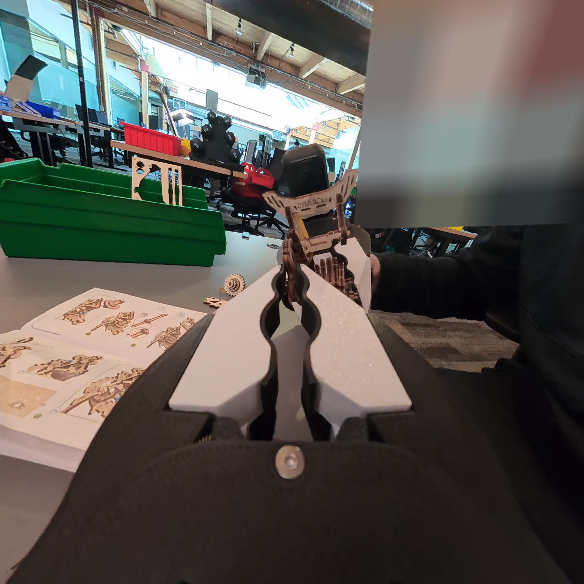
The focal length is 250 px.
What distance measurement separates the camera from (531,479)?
22.0cm

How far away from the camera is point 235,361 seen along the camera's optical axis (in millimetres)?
75

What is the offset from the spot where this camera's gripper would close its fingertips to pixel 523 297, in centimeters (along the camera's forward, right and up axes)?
(14.0, 27.6, -2.3)

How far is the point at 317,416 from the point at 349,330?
16.4 centimetres

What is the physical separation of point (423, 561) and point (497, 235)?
42.6 centimetres

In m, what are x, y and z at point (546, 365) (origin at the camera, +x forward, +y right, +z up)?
(0.249, 0.259, -0.075)

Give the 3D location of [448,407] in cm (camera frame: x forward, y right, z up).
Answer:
(6.3, 4.0, -3.0)

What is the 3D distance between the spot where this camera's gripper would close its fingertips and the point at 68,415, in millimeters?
173

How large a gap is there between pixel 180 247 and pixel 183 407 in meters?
0.387

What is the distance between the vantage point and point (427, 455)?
54 millimetres

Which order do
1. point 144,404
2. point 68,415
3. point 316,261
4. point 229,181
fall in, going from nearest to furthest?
point 144,404, point 68,415, point 316,261, point 229,181

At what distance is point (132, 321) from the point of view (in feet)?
0.865

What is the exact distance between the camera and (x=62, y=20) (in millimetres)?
4637

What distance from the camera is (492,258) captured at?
34.9 cm

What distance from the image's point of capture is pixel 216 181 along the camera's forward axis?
4478mm

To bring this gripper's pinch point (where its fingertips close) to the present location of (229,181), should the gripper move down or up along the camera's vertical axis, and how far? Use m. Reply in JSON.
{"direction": "up", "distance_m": 0.700}

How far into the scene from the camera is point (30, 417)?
15.0 centimetres

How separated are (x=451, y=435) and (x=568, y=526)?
26.9 centimetres

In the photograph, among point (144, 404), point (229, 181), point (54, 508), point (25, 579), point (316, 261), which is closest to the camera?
point (25, 579)

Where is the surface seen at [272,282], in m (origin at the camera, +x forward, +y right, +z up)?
(0.113, -0.009, 0.004)

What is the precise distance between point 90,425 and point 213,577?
17.2 centimetres

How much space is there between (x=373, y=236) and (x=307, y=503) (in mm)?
2665

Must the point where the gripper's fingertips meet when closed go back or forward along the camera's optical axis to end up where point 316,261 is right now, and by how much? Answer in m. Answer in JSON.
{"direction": "forward", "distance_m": 0.124}

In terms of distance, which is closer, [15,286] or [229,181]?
[15,286]

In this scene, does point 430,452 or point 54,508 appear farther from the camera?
point 54,508

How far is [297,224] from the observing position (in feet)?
0.511

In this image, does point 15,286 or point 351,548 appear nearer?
point 351,548
